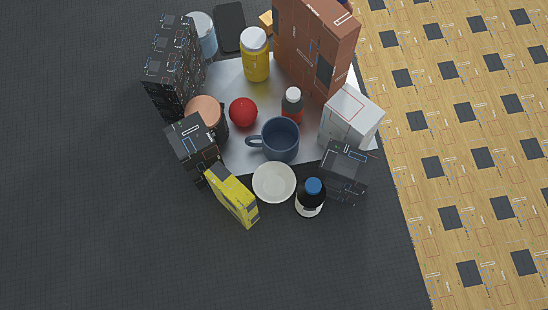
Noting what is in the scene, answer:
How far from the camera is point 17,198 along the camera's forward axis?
0.90m

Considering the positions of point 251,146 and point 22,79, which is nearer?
point 251,146

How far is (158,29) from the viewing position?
0.82 m

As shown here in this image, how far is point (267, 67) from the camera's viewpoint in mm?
956

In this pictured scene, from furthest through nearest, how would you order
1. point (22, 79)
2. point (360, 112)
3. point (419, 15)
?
point (419, 15) → point (22, 79) → point (360, 112)

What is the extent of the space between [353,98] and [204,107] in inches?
11.70

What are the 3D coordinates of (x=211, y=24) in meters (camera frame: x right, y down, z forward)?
(-0.139, -0.292, 0.921)

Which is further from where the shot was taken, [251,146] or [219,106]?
[251,146]

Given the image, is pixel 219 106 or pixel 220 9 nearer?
pixel 219 106

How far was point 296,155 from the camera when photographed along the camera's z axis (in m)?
0.92

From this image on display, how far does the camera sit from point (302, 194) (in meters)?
0.77

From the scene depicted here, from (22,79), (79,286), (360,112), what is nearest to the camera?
(360,112)

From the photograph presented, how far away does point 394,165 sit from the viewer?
5.686 feet

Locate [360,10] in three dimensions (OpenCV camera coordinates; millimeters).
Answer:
(421, -708, 2019)

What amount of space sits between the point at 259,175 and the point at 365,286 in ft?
1.02

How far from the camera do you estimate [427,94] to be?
1.85 m

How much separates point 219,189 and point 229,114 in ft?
0.82

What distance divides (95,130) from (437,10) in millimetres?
1732

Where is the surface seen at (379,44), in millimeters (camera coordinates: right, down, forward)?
(497, -519, 1946)

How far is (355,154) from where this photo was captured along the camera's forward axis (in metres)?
0.76

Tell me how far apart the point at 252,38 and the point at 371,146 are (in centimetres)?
35.3

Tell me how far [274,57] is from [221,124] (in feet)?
0.86

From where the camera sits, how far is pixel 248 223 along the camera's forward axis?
0.83 m
